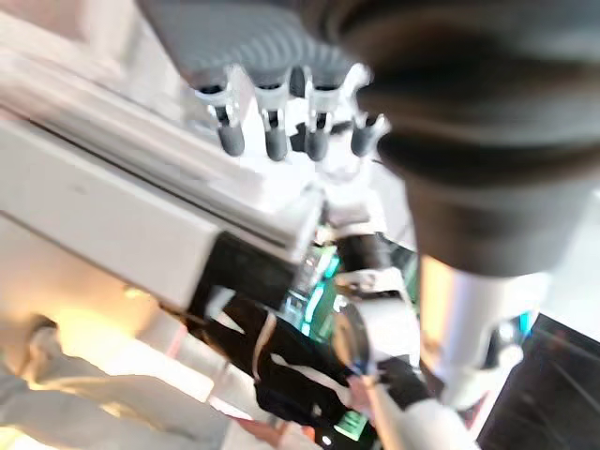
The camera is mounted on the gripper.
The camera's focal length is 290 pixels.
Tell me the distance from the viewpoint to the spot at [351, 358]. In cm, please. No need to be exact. 33
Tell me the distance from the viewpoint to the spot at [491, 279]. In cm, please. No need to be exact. 8
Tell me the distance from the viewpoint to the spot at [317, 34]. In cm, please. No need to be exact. 7
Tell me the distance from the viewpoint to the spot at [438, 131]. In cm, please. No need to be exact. 6
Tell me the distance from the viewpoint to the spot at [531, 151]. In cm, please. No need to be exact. 6
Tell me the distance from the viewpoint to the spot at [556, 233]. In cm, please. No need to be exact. 7
